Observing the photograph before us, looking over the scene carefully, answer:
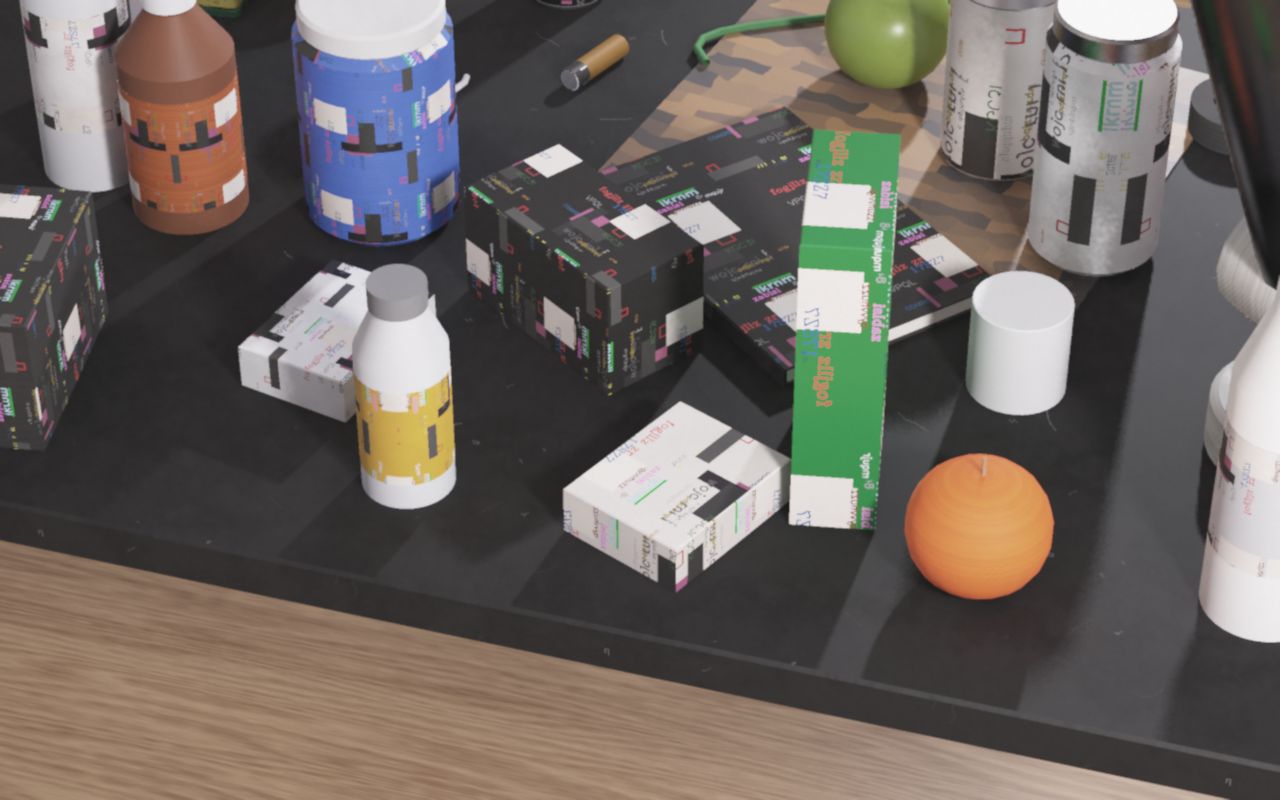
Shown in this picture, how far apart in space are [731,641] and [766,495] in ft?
0.301

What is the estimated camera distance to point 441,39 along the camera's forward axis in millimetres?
1671

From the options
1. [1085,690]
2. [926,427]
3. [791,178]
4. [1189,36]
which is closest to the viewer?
[1085,690]

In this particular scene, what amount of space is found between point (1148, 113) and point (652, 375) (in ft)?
0.975

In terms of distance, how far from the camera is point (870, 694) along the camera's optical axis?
1455mm

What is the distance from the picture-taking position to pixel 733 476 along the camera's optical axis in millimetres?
1527

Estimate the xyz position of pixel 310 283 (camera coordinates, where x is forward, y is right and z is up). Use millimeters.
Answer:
(1655, -177, 63)

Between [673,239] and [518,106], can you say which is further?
[518,106]

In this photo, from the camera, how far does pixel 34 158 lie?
1.798 metres

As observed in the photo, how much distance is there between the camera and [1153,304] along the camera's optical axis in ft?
5.524

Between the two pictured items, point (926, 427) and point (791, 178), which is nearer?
point (926, 427)

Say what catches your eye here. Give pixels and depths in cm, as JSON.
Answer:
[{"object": "cylinder", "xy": [1019, 342], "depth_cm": 157.9}, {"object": "jar", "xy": [377, 117], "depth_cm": 166.7}]

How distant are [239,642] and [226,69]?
2.686 feet

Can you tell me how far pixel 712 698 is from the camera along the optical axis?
2.365m

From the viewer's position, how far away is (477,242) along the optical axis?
166.6 cm

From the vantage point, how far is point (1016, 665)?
1.461m

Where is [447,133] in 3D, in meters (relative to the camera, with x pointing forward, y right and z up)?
(1.704, -0.107, 0.147)

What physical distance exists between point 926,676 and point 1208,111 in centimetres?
49.4
